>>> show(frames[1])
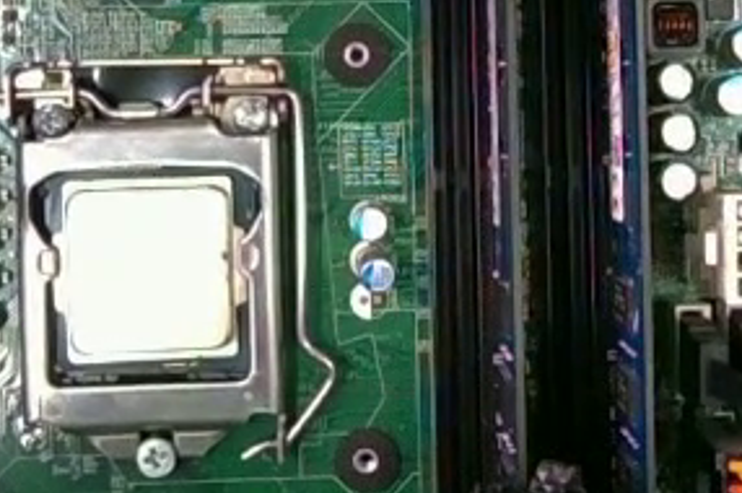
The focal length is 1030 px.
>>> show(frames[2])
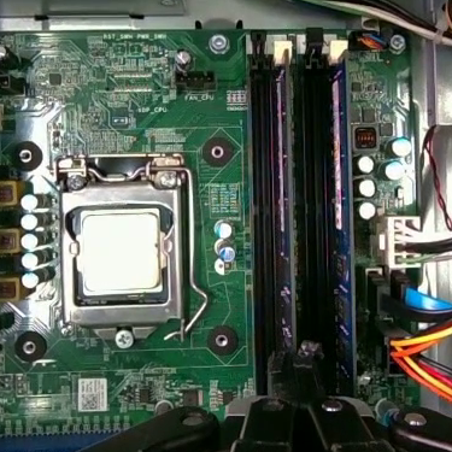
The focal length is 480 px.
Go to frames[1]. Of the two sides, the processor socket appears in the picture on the left.
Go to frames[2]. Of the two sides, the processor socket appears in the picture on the left.
